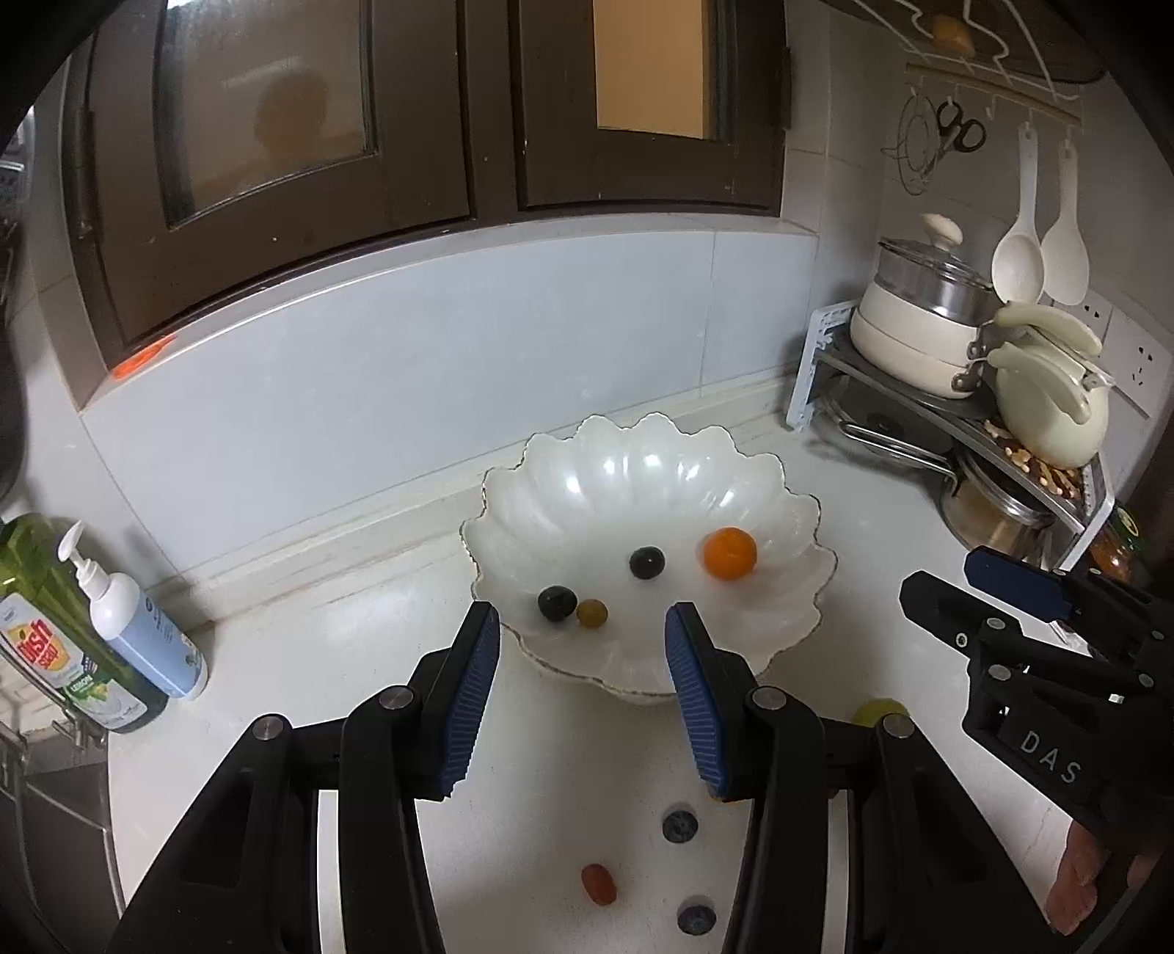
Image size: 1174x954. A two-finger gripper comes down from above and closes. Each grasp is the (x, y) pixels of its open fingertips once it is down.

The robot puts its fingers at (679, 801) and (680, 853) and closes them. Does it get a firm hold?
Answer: Yes

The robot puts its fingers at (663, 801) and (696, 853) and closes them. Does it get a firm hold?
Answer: Yes

